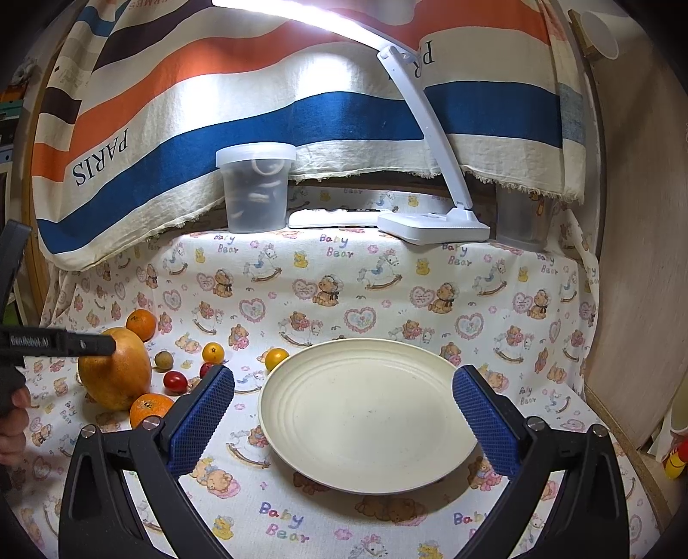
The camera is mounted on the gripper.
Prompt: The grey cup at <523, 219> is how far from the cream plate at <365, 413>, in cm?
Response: ~28.1 centimetres

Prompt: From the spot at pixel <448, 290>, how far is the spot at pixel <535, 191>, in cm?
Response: ~14.5 centimetres

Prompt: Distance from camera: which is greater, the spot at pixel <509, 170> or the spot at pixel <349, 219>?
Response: the spot at pixel <349, 219>

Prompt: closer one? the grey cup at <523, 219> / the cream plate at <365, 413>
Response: the cream plate

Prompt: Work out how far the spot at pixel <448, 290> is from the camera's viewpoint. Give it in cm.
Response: ~27.5 centimetres

